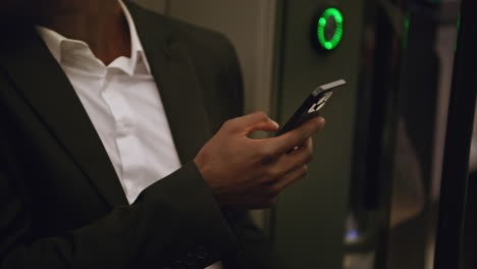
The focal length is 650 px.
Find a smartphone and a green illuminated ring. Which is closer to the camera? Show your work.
Smartphone: at (311, 106), depth ≈ 69.0 cm
Green illuminated ring: at (323, 27), depth ≈ 84.8 cm
Comparison: 69.0 < 84.8
Closer: smartphone
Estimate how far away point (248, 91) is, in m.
1.01
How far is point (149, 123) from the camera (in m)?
0.88
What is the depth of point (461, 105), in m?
0.63
